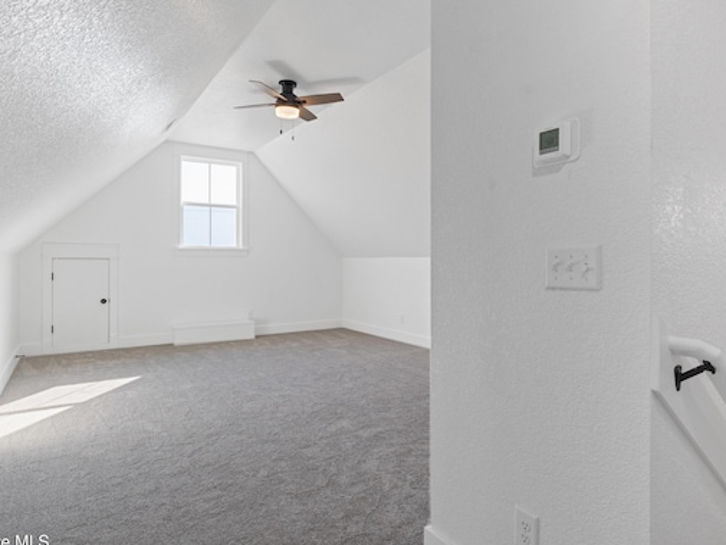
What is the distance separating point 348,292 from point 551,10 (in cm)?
658

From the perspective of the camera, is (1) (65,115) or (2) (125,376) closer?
(1) (65,115)

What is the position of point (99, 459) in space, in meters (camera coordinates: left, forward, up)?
(1.47, 2.63, -1.04)

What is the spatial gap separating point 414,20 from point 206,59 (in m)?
1.41

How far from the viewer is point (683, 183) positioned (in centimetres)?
107

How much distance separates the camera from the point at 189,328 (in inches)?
245

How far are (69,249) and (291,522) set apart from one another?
5.14 m

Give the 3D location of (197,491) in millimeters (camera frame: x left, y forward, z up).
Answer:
(793, 2244, -1050)

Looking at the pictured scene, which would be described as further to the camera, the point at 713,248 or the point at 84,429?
the point at 84,429

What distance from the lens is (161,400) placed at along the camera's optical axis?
12.3ft

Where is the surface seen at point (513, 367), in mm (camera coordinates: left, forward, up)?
(-445, 1326, -278)

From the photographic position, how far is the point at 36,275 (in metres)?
5.53

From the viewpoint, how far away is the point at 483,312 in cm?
143

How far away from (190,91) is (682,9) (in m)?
3.01

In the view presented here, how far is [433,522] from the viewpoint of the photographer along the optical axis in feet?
5.46

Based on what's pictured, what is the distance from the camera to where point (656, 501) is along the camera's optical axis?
1.02 m

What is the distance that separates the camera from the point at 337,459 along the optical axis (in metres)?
2.58

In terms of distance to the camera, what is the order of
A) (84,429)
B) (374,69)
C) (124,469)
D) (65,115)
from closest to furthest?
1. (65,115)
2. (124,469)
3. (84,429)
4. (374,69)

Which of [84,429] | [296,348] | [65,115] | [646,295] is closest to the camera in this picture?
[646,295]

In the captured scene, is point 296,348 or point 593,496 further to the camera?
point 296,348

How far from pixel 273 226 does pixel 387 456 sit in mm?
5122

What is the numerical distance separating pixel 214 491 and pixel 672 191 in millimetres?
2250

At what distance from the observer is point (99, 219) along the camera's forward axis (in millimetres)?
5861
